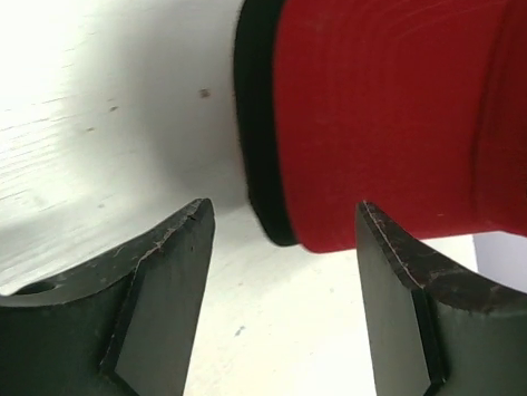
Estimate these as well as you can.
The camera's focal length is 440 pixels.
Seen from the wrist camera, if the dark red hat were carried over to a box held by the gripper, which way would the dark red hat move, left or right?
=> left
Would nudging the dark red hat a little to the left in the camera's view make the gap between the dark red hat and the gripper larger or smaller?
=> smaller
